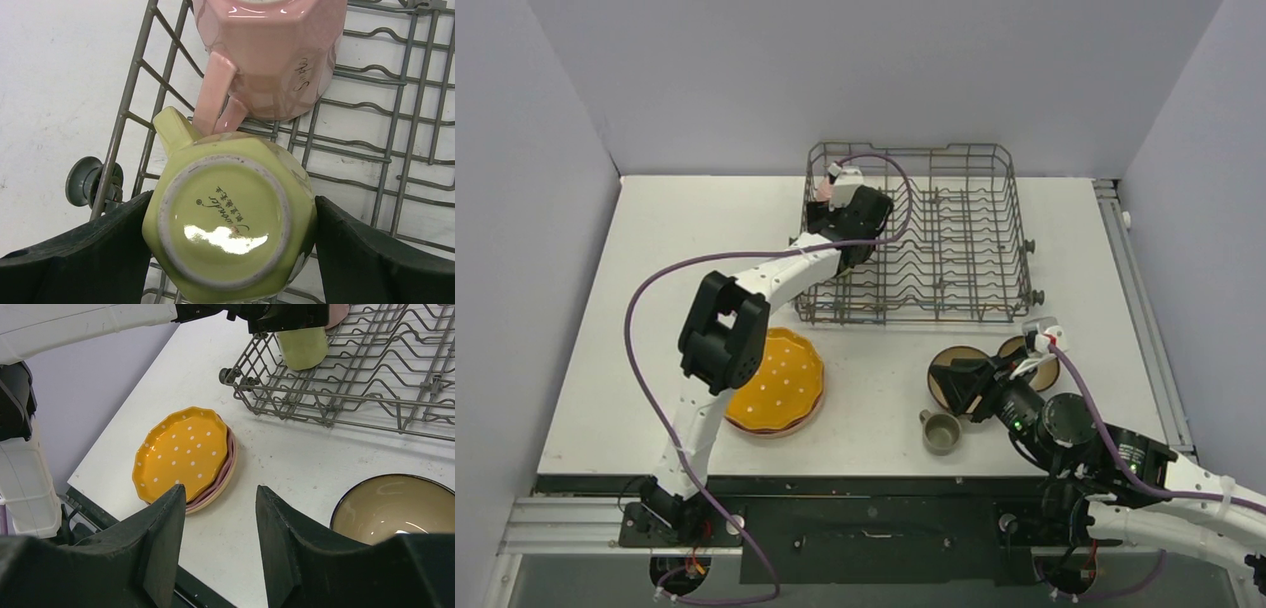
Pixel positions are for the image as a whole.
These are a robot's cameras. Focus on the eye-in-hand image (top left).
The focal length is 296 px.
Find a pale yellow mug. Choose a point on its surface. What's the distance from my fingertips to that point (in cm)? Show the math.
Where the fingertips would meet: at (235, 200), depth ≈ 14.9 cm
Pale yellow mug: at (228, 235), depth ≈ 10.2 cm
Ahead = object depth − fingertip depth = 10.2 − 14.9 = -4.7 cm
Right of the fingertips ≈ -0.1 cm
Down from the fingertips ≈ 0.7 cm
Total distance = √(ahead² + right² + down²) = √((-4.7)² + (-0.1)² + 0.7²) = 4.8 cm
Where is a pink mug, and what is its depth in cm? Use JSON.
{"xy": [268, 54], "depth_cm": 12.8}
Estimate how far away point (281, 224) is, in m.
0.10
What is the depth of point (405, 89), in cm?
22.0
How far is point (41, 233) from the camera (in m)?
0.25
